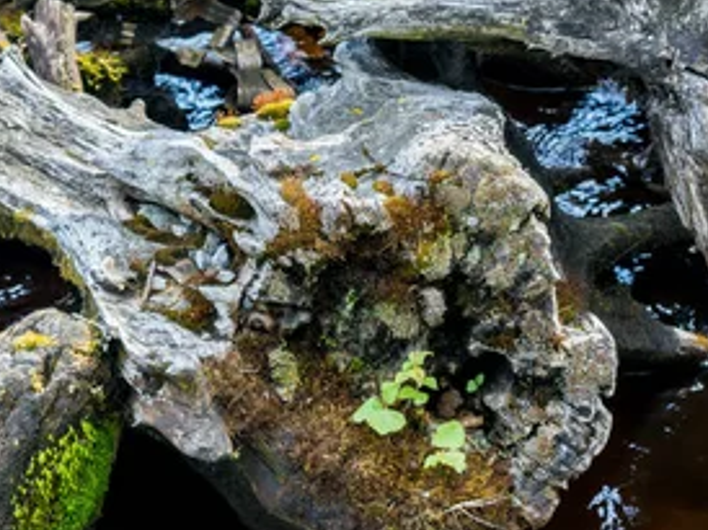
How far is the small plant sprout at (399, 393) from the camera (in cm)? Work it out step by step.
Edge pixels: (358, 424), (430, 353)
Physical span ≈ 27.8 cm
Apparent span = √((430 - 358)² + (424 - 353)²) = 101 px
Focal length ≈ 1690 px
Depth = focal length × physical span / apparent span = 1690 × 27.8 / 101 = 465.2 cm
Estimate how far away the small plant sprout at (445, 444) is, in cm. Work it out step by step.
Edge pixels: (456, 420), (456, 472)
Physical span ≈ 14.0 cm
Apparent span = 472 - 420 = 52 px
Depth = focal length × physical span / apparent span = 1690 × 14.0 / 52 = 455.0 cm
